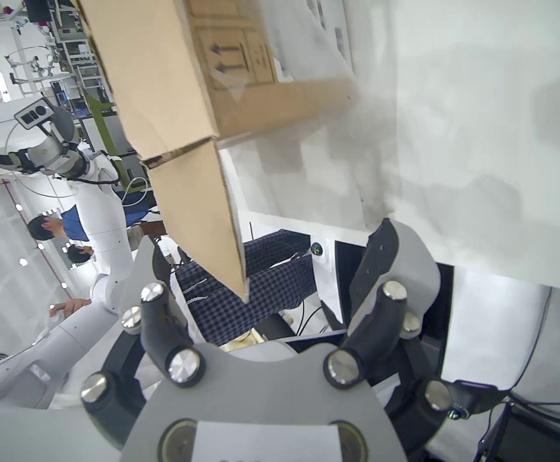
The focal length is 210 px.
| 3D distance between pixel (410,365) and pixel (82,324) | 673 millimeters. |
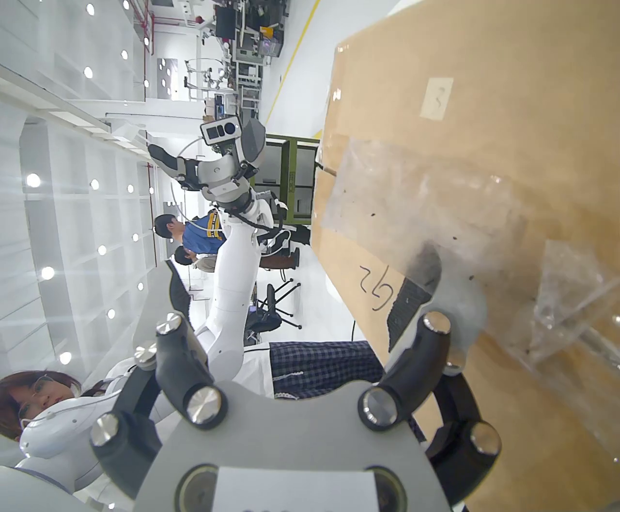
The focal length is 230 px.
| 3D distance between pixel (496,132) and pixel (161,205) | 7249 millimeters. |
